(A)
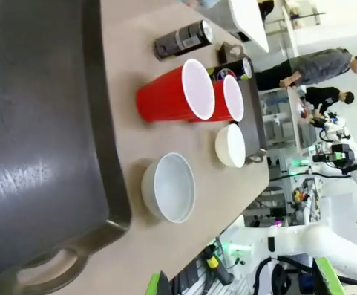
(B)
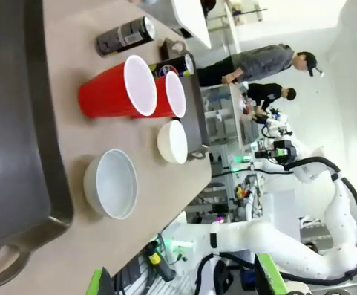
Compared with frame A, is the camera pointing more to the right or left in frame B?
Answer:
right
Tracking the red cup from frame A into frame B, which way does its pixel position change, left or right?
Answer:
left
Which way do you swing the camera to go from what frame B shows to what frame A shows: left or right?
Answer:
left
